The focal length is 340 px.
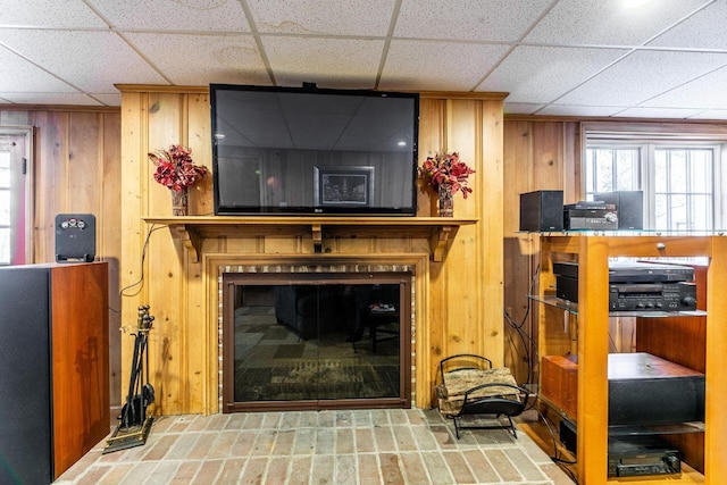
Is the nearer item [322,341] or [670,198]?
[322,341]

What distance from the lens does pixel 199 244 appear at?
7.98 ft

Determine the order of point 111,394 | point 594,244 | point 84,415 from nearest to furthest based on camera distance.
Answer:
point 594,244 < point 84,415 < point 111,394

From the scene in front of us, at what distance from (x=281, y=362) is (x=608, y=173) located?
10.8 feet

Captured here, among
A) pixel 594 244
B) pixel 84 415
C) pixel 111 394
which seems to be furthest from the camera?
pixel 111 394

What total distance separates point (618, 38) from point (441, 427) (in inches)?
99.9

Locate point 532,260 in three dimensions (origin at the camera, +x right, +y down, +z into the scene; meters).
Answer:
(1.45, 0.16, 2.93)

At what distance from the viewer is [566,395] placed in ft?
6.81

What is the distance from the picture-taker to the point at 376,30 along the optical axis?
177 centimetres

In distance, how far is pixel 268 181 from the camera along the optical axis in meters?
2.25

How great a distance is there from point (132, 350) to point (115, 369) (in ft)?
2.00

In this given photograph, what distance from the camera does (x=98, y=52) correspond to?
1.97m

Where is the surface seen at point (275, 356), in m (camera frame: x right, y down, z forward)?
(-0.65, 0.84, 2.51)

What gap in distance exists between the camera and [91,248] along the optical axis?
227 centimetres

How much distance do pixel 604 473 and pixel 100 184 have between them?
12.9 ft

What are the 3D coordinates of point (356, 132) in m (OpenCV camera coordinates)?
(-0.05, -0.74, 2.28)

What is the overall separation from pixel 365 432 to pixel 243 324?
1125 mm

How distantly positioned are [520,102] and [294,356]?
2.61m

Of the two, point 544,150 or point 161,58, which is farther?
point 544,150

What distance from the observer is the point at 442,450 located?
2.06 m

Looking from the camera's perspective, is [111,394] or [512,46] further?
[111,394]

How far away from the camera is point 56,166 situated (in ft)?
8.98

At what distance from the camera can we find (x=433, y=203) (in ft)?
8.42
